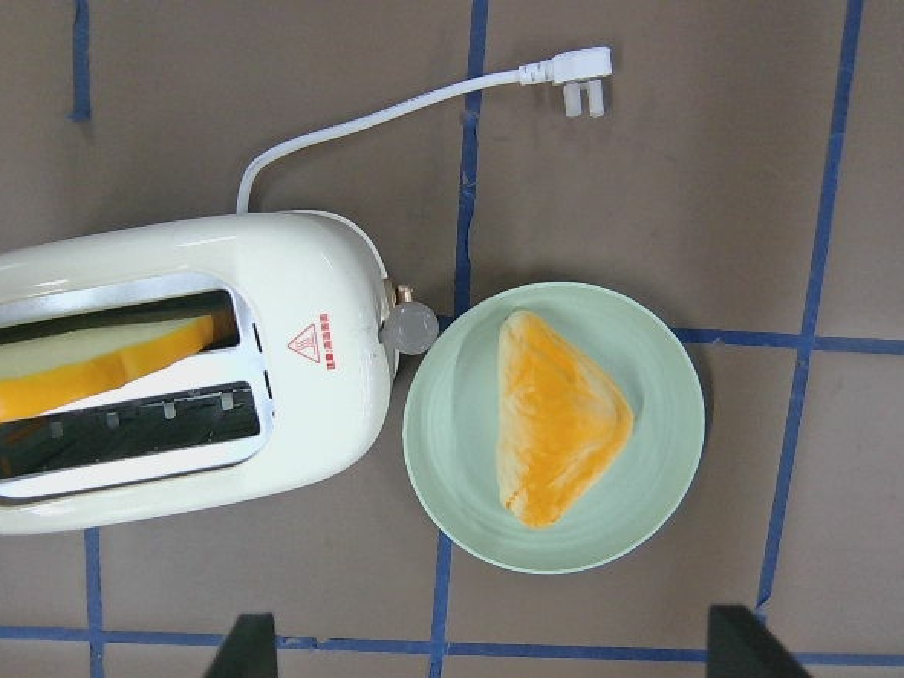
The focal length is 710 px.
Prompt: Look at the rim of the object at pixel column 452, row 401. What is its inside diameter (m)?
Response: 0.191

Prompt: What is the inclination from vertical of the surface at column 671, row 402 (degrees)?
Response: 57

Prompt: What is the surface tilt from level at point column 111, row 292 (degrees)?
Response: 19

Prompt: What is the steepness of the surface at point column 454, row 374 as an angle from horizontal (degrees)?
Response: 17

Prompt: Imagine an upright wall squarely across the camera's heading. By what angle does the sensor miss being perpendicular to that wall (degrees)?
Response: 10

